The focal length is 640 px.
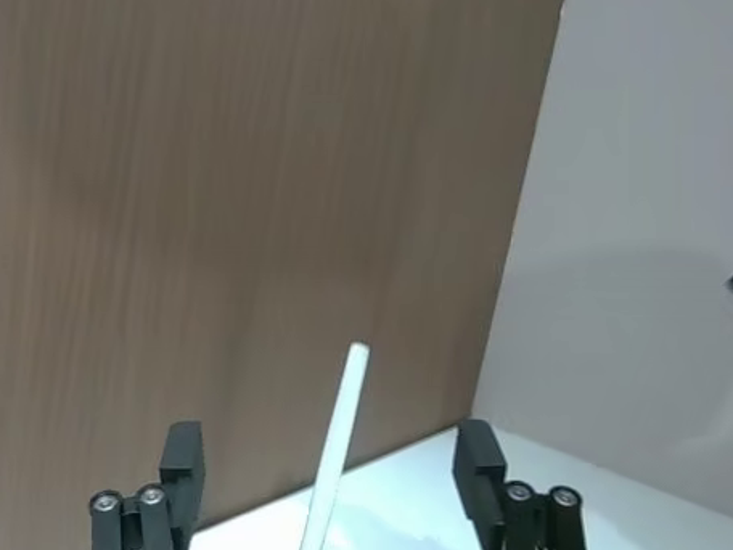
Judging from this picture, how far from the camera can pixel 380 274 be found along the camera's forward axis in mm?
554

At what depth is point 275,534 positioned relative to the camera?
0.436 m

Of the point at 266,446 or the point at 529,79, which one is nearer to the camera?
the point at 266,446

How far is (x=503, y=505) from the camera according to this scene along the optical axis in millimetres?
155

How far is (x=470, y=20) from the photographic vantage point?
0.548 metres

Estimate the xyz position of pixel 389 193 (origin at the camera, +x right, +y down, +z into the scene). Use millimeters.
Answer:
(18, -66, 526)

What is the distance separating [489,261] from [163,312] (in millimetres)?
467

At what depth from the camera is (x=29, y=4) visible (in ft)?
0.832

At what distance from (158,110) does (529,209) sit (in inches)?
18.99

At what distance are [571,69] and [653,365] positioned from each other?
0.309 metres

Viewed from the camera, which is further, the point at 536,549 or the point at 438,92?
the point at 438,92

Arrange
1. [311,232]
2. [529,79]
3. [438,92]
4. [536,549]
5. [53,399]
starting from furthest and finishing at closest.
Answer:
[529,79] > [438,92] > [311,232] > [53,399] > [536,549]

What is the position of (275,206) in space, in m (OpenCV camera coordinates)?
(-0.060, -0.045, 0.416)

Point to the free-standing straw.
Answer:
(333, 459)

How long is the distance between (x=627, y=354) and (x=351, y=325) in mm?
308

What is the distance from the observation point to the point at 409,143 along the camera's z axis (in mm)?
526

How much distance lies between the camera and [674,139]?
24.56 inches

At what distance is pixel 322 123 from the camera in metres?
0.431
